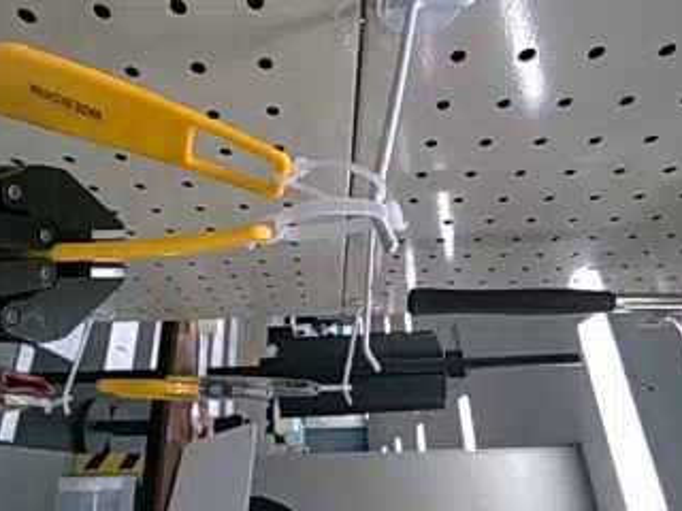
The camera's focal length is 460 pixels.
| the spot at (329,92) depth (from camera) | 21.3 cm. |
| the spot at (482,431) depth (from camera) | 359.3 cm. |
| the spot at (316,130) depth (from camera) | 23.6 cm. |
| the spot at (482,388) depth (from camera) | 376.7 cm. |
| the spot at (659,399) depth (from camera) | 251.7 cm. |
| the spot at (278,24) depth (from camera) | 17.9 cm. |
